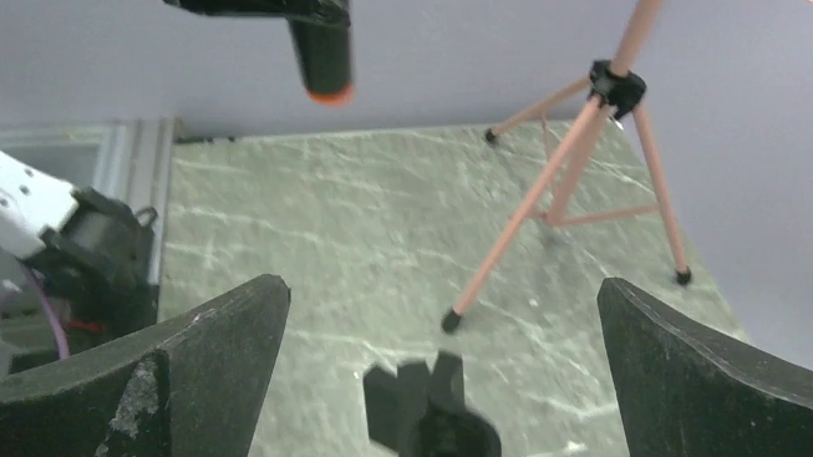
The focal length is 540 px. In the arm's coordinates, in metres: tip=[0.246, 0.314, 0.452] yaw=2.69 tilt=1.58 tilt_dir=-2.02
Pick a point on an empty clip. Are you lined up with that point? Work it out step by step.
Empty clip: at (433, 425)
Where the gripper would land, going straight down: (409, 434)
Offset right in the picture ≈ 0.011 m
Offset up in the picture ≈ 0.007 m
Picture right, in the arm's axes = (cos(yaw), sin(yaw)) = (cos(2.69), sin(2.69)) = (-0.900, 0.436)
Picture up, in the arm's axes = (-sin(yaw), cos(yaw)) = (-0.436, -0.900)
Move = offset right * picture right + offset up * picture up = 0.011 * (-0.900, 0.436) + 0.007 * (-0.436, -0.900) = (-0.013, -0.002) m
Target = tip + move = (0.246, 0.314) + (-0.013, -0.002) = (0.233, 0.312) m
Length of the move = sqrt((-0.013)^2 + (-0.002)^2) = 0.013 m
Lined up (within 0.02 m)? 0.013 < 0.02, so yes
